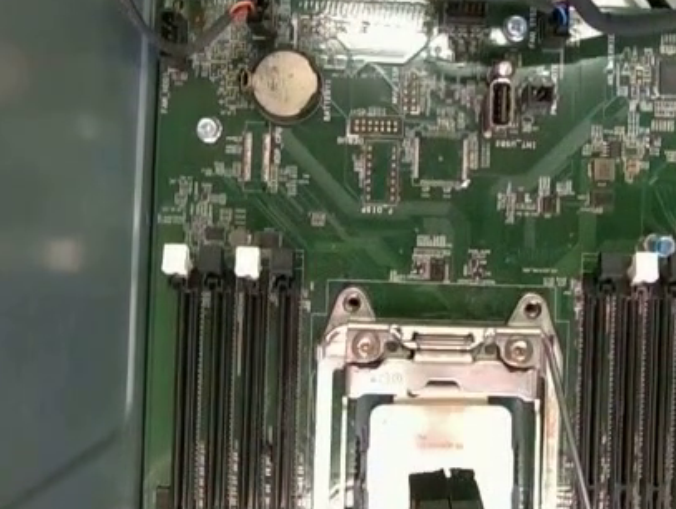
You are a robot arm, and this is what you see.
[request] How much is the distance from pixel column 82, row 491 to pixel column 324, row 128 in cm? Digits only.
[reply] 12.0
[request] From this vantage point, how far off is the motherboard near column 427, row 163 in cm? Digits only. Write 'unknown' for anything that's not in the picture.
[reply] 20.3
